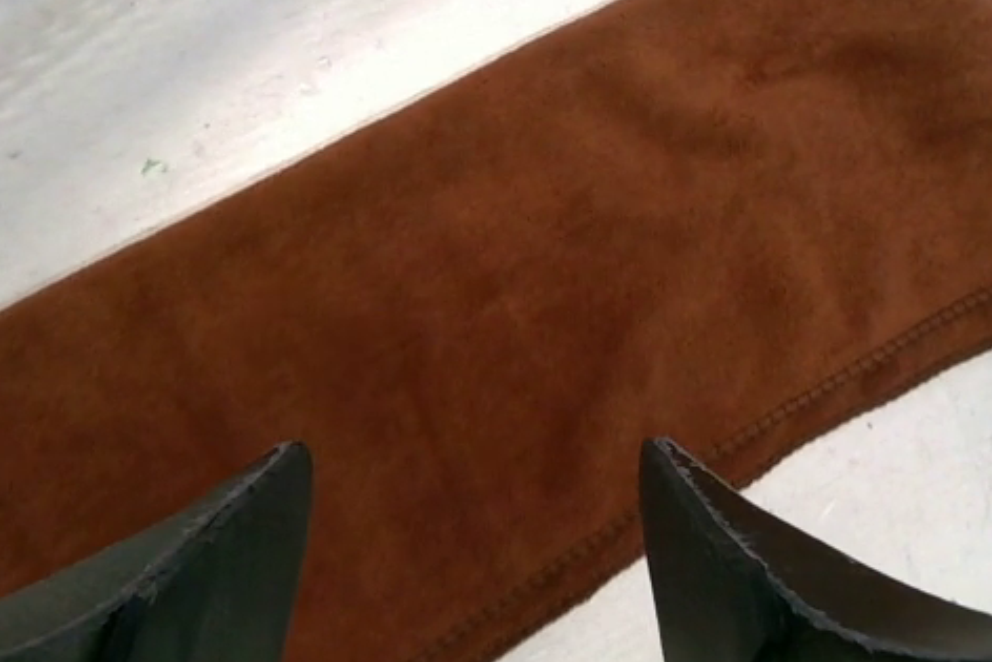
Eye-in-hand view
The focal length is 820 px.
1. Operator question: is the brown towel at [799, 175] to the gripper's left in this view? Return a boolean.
False
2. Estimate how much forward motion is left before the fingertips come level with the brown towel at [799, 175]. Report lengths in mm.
126 mm
